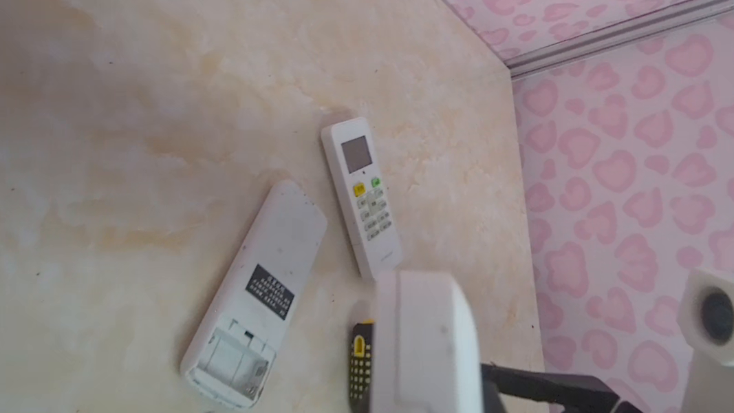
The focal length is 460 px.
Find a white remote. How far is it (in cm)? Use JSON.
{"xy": [232, 350], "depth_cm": 27.0}
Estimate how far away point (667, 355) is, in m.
0.730
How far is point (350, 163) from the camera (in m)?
0.395
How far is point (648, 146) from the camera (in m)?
0.807
